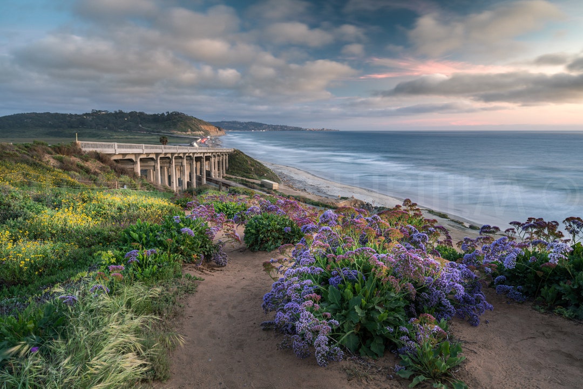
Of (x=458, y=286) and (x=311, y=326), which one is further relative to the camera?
(x=458, y=286)

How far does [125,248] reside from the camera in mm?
6430

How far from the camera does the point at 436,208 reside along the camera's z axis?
27.0m

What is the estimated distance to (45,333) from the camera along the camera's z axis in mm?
3525

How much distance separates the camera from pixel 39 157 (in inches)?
798

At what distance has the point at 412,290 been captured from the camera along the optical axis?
3938 mm

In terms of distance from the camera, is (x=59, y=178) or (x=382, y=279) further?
(x=59, y=178)

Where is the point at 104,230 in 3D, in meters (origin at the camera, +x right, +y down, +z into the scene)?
(-4.81, 0.94, 8.29)

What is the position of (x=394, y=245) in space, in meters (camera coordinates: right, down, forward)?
(1.54, 0.75, 4.79)

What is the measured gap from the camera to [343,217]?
6562 mm

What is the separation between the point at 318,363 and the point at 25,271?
615cm

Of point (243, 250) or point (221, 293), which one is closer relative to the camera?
point (221, 293)

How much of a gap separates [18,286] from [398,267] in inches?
254

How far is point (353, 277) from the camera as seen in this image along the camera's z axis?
431 centimetres

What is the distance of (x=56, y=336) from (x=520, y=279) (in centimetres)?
668

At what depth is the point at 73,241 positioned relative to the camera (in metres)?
8.05

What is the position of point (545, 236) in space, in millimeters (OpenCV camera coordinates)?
(5132, 856, 6516)

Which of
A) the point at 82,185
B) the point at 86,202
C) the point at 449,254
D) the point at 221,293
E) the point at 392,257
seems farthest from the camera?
the point at 82,185

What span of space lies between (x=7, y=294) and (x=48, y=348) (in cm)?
305

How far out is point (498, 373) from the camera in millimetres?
3557

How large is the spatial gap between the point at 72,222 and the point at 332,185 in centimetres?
3465

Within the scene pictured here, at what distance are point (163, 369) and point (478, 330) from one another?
408cm

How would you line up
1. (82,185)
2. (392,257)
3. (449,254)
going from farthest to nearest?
(82,185) → (449,254) → (392,257)
